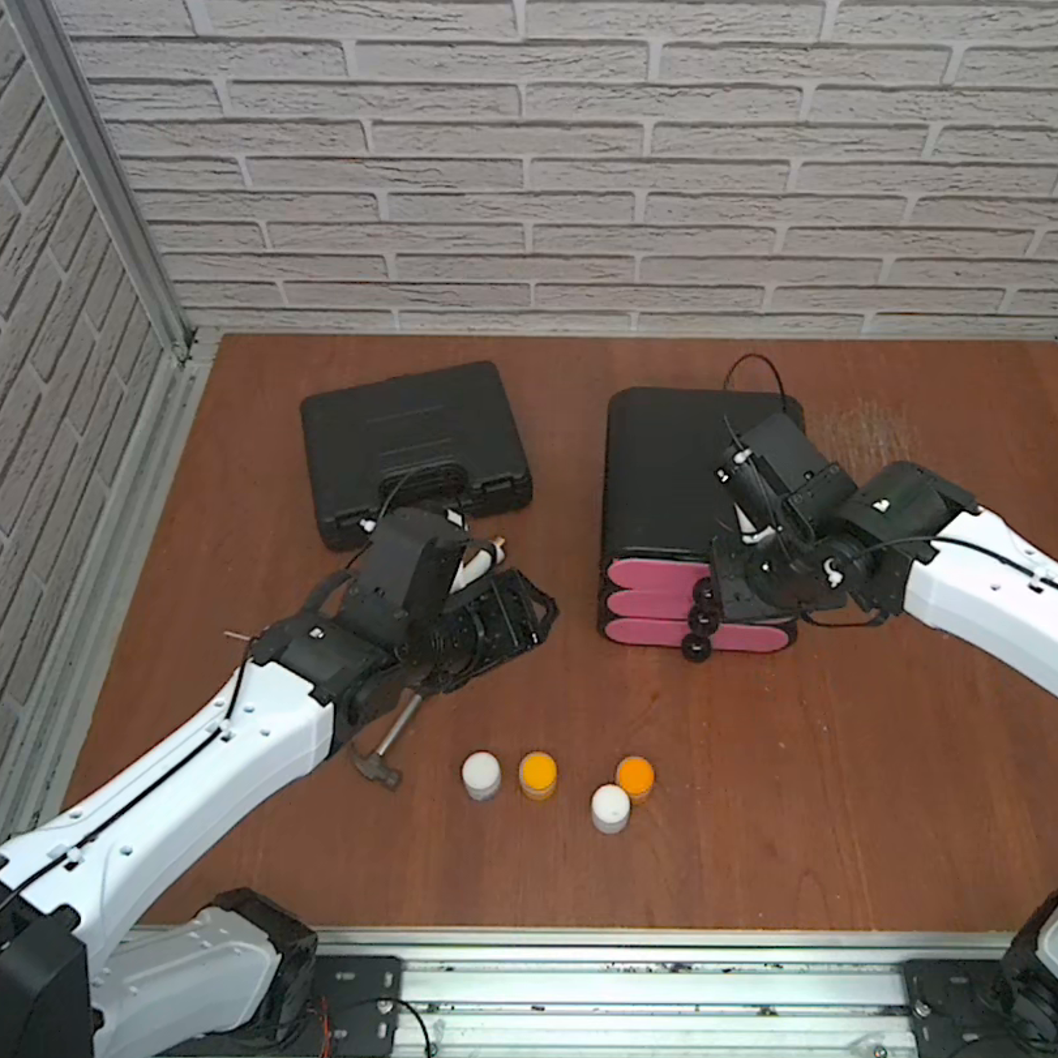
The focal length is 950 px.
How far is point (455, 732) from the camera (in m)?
0.903
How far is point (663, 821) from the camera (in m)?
0.856
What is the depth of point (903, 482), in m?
0.575
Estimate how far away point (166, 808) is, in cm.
47.7
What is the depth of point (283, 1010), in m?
0.659
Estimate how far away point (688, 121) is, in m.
1.030
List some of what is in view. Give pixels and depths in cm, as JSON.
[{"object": "orange paint can", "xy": [634, 774], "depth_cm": 85.6}, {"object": "yellow paint can", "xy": [538, 776], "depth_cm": 84.5}, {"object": "black plastic tool case", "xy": [459, 424], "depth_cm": 107.6}]
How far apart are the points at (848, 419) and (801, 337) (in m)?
0.150
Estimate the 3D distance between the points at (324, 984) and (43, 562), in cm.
51.4
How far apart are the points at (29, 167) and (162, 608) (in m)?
0.464
